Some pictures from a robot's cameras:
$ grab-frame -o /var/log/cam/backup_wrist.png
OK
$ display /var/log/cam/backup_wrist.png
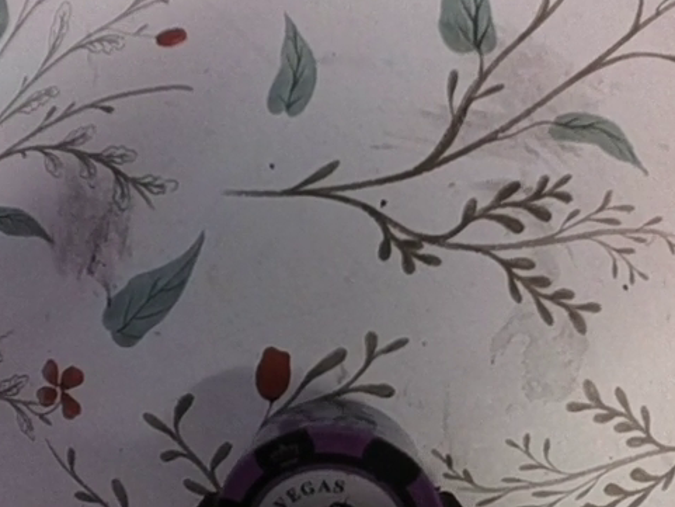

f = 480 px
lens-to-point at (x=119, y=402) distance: 9.9 cm
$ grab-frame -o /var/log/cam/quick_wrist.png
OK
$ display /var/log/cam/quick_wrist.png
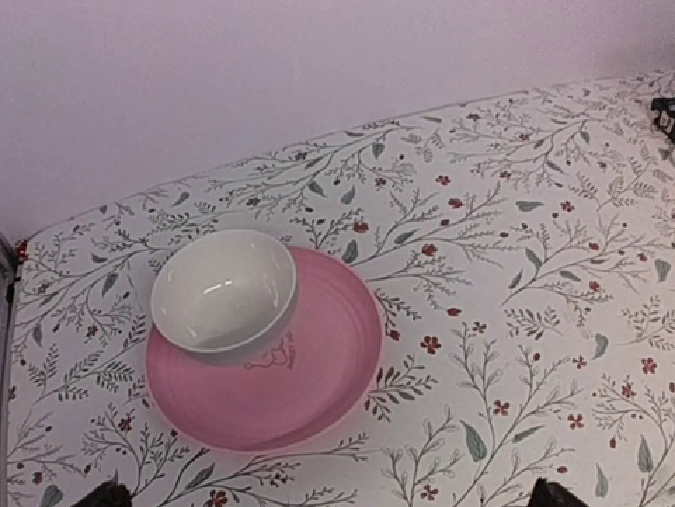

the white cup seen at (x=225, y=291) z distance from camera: 39.8 cm
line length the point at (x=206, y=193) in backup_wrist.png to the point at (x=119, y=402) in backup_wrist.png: 5.2 cm
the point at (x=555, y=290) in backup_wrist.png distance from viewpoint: 9.7 cm
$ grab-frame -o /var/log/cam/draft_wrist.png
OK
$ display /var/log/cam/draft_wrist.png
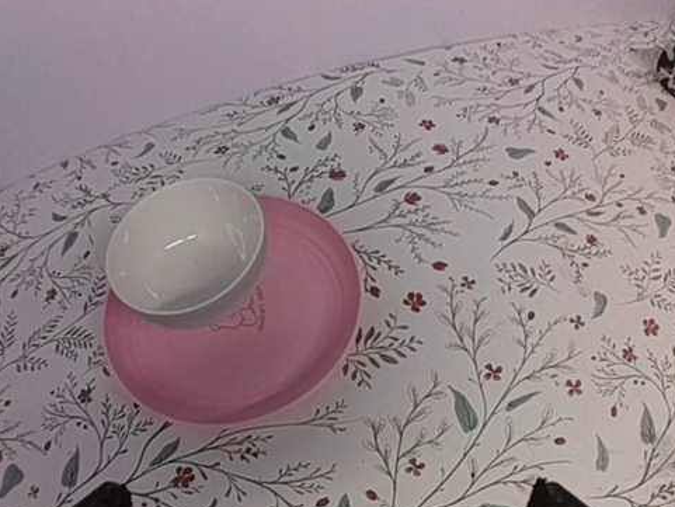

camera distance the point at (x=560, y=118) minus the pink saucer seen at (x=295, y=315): 13.1 cm
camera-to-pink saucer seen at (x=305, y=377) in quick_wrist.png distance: 37.0 cm
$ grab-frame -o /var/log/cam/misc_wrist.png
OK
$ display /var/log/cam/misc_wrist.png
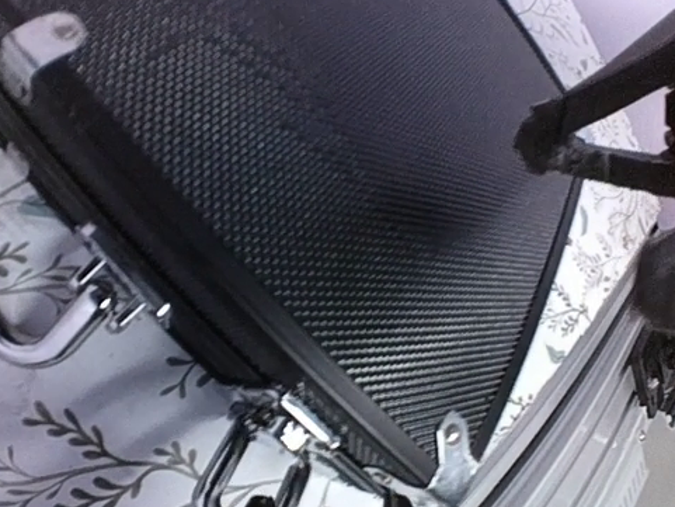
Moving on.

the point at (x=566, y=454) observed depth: 25.7 cm
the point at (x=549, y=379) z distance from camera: 25.9 cm
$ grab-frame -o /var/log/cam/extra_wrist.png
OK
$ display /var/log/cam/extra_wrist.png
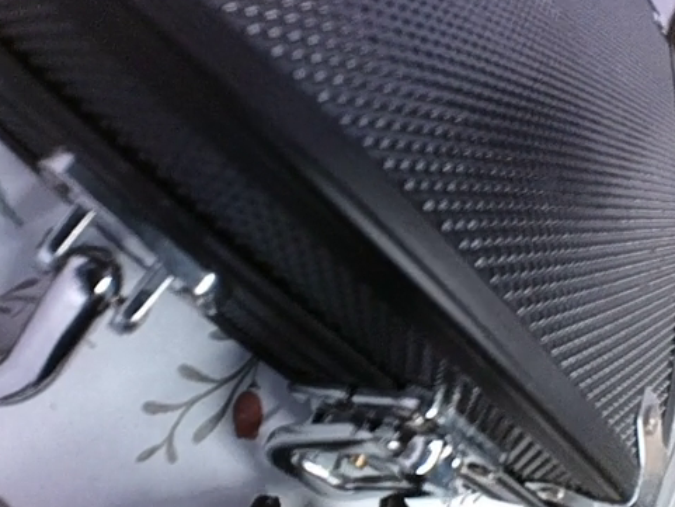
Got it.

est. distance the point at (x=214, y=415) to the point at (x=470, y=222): 6.7 cm
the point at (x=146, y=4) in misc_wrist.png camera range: 9.3 cm
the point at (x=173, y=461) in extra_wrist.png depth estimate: 8.5 cm
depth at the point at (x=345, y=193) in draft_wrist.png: 42.6 cm
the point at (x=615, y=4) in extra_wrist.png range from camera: 11.7 cm
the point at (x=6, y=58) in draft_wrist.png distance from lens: 37.4 cm
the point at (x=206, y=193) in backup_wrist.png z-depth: 10.2 cm
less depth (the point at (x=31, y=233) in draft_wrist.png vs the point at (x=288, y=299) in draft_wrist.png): The point at (x=288, y=299) in draft_wrist.png
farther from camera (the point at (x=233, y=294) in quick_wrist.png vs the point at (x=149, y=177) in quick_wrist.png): The point at (x=149, y=177) in quick_wrist.png
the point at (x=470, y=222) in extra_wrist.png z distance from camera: 5.2 cm
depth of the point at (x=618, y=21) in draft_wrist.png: 63.2 cm
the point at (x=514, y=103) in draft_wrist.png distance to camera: 49.7 cm
